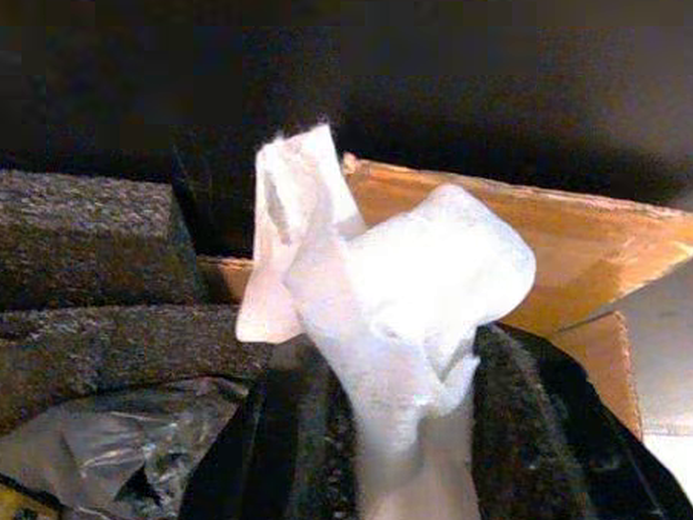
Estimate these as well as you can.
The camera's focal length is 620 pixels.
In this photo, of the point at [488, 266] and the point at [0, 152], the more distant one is the point at [0, 152].
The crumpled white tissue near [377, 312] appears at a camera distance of 7.8 cm.
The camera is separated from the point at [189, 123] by 17.2 cm.
